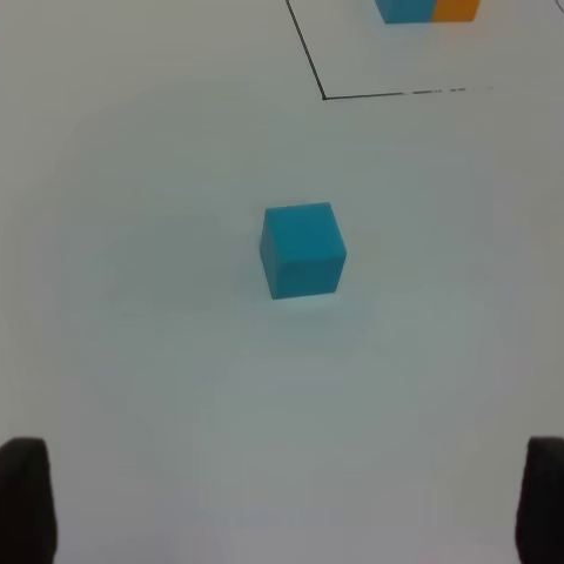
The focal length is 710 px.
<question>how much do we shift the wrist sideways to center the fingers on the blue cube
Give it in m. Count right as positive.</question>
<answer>0.013</answer>
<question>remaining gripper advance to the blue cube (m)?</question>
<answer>0.242</answer>
